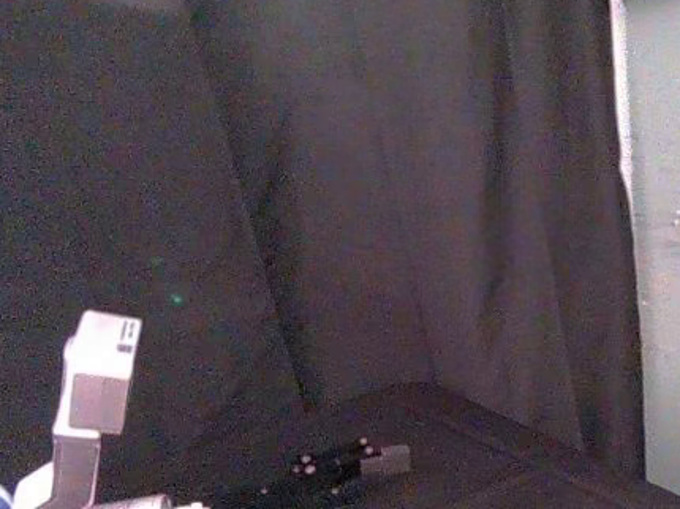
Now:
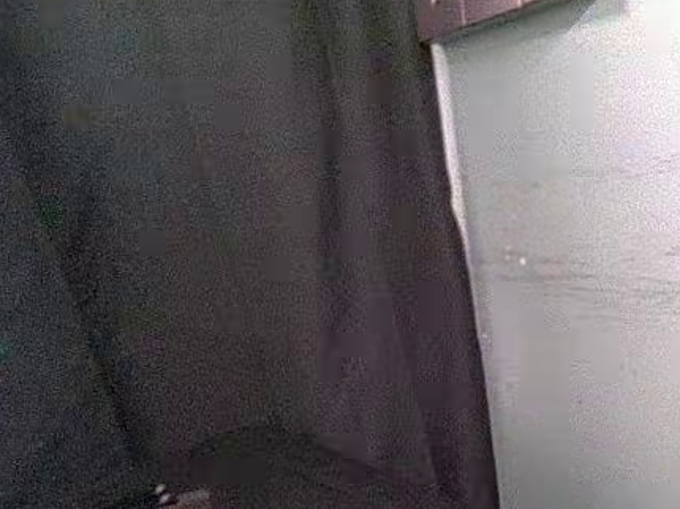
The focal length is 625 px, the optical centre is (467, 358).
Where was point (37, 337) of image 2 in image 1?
[229, 289]
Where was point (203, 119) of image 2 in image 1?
[381, 78]
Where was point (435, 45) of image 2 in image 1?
out of view
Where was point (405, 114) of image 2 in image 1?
[578, 69]
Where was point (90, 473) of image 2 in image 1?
[269, 417]
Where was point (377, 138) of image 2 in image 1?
[547, 95]
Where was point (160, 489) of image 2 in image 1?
[363, 441]
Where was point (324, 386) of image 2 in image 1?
[481, 347]
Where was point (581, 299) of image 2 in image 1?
out of view
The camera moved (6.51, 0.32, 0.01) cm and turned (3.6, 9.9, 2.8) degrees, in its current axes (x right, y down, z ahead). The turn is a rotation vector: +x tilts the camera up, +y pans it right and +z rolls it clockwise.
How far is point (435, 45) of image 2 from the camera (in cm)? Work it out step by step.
Same point in image 1: out of view, so can't triangulate
Estimated depth: about 79.1 cm
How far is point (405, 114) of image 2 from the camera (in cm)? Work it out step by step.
Same point in image 1: (578, 69)
Lens distortion: small
Corrected for the turn = (578, 69) rotated by (-3.6, -9.9, -2.8) degrees = (455, 117)
Shift in x = 455 - 405 = 50 px
Pixels from centre = 455 - 467 = -12 px
Depth = (focal length * move right - pixels from centre * move ahead) / shift = (625 * 6.51 - (-12) * 0.01) / 50 = (4068.75 - (-0.12)) / 50 = 4068.87 / 50 = 81.4 cm
